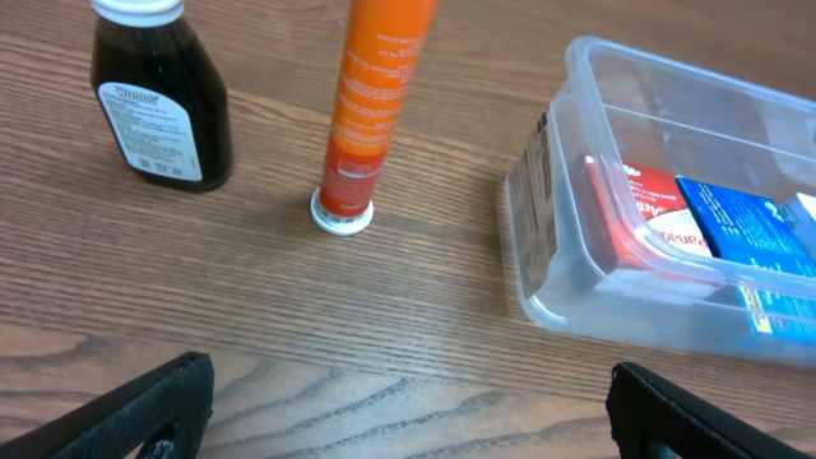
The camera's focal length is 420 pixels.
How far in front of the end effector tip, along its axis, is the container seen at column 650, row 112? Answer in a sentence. Along the tool axis, the container seen at column 650, row 112 sits beyond the tool tip by 17.5 cm.
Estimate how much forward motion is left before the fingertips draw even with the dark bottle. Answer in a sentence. Counting only the direction the gripper points, the dark bottle is ahead of the jaw tips by 9.5 cm.
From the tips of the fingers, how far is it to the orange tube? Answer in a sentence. The Euclidean distance from the gripper fingertips to the orange tube is 10.3 cm.
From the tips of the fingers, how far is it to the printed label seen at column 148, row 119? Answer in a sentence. Measured at the fingertips, my distance to the printed label seen at column 148, row 119 is 15.3 cm.
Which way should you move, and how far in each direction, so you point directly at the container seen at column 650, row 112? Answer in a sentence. The planar move that aligns the end effector with the container seen at column 650, row 112 is 14.1 cm right and 2.8 cm up.
